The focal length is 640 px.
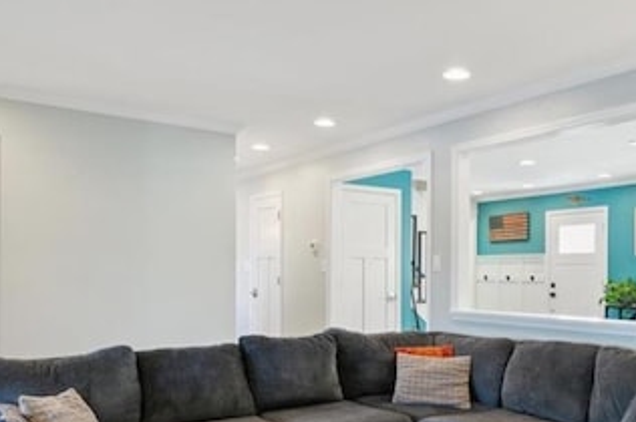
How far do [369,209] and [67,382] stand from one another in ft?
13.7

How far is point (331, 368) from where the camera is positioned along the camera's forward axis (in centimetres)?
405

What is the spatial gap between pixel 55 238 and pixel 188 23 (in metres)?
2.32

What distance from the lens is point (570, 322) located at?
4021 mm

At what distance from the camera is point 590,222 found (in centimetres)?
835

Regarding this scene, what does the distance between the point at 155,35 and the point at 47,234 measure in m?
2.05

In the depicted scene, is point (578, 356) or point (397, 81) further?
point (397, 81)

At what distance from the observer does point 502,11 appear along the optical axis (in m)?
3.17

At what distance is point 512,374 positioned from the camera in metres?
3.72

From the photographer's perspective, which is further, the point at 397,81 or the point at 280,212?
the point at 280,212

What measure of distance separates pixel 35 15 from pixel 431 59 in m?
2.11

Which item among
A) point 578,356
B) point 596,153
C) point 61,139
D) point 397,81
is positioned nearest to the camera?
point 578,356

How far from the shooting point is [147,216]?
5.52 m

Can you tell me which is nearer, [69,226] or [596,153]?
[69,226]

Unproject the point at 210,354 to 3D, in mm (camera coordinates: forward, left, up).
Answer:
(3774, 606, -840)

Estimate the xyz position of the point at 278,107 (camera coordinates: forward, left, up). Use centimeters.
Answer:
(525, 28, 79)

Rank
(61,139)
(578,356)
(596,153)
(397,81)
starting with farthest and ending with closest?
(596,153)
(61,139)
(397,81)
(578,356)

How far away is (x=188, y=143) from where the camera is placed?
580cm

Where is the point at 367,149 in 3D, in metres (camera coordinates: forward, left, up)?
(6.10, -0.48, 0.56)

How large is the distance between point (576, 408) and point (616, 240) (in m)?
5.36

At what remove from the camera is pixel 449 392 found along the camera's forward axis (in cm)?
384

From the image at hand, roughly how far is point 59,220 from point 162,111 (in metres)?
1.16

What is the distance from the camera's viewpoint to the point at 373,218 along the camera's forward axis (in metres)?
7.00
